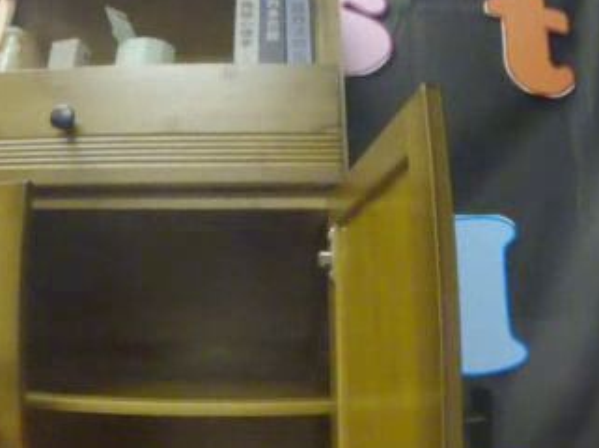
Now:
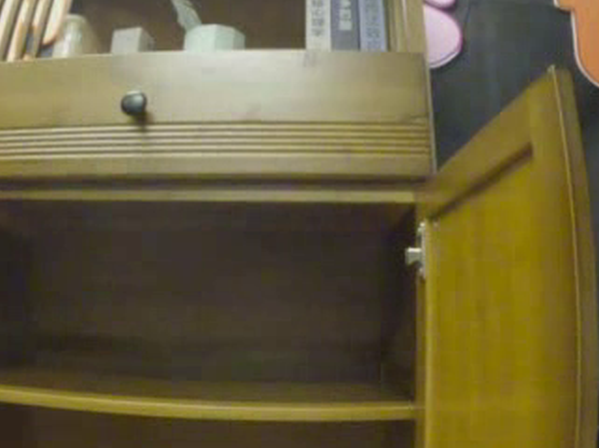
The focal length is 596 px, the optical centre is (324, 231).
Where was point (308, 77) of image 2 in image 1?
[227, 89]
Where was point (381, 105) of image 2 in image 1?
[295, 115]
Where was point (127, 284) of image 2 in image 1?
[64, 289]
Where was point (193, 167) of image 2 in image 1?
[118, 176]
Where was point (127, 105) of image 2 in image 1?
[56, 118]
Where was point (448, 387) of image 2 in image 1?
[355, 384]
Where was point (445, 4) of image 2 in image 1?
[376, 12]
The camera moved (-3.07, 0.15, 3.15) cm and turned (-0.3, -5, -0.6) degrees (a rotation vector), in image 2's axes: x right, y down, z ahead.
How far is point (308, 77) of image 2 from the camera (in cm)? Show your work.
In image 1: (227, 89)
Lens distortion: too large to triangulate
Estimated depth ≈ 56.6 cm
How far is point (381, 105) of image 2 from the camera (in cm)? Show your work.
In image 1: (295, 115)
Lens distortion: too large to triangulate
Estimated depth ≈ 56.3 cm
